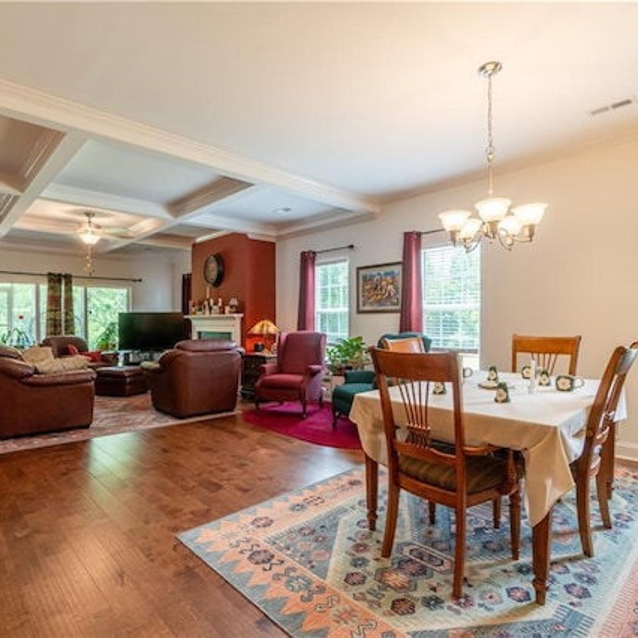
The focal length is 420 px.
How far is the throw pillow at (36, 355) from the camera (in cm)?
491.0
